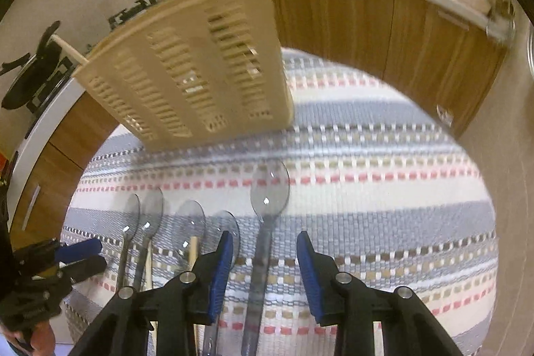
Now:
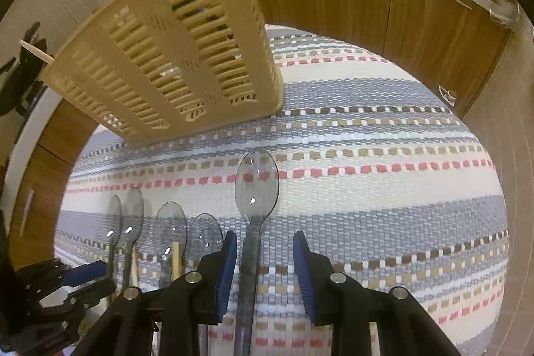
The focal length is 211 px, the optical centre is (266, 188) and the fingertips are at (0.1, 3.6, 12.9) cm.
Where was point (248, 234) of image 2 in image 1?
[260, 231]
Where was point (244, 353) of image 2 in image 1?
[253, 341]
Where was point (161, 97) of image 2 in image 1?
[188, 107]
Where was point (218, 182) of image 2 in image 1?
[234, 186]
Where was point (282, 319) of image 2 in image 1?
[289, 307]
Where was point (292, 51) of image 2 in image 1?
[301, 73]
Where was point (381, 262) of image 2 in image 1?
[376, 257]
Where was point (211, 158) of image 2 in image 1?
[229, 164]
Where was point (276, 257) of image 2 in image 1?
[285, 251]
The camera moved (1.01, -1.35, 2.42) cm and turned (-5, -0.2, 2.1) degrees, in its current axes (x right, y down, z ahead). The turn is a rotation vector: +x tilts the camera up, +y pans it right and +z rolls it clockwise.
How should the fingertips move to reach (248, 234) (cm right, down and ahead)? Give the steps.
Same point in image 1: (260, 231)
Lens distortion: small
Corrected for the turn = (260, 231) rotated by (5, 0.2, -2.1) degrees = (262, 212)
Shift in y = 212 - 234 = -22 px
Pixels from centre = 212 - 188 = 24 px
Depth = (focal length * move down - pixels from centre * move ahead) / shift = (211 * (-1.35) - 24 * 2.42) / (-22) = (-284.85 - 58.08) / (-22) = -342.93 / (-22) = 15.6 cm
Right of the camera = (x - centre x) * depth / focal length = (248 - 266) * 15.6 / 211 = -1.3 cm
Down from the camera = (y - centre y) * depth / focal length = (234 - 188) * 15.6 / 211 = 3.4 cm
Offset = (right, down, depth) - fingertips = (-1.3, 3.4, 15.6) - (0.1, 3.6, 12.9) = (-1.4, -0.2, 2.7) cm
Is that point where the fingertips would close? no
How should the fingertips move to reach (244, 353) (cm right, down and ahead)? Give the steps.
Same point in image 1: (253, 341)
Lens distortion: too large to triangulate
Depth ~ 12.3 cm
Right of the camera ~ -1.6 cm
Down from the camera ~ 12.4 cm
Offset = (right, down, depth) - fingertips = (-1.6, 12.4, 12.3) - (0.1, 3.6, 12.9) = (-1.7, 8.8, -0.6) cm
Is that point where the fingertips would close? no
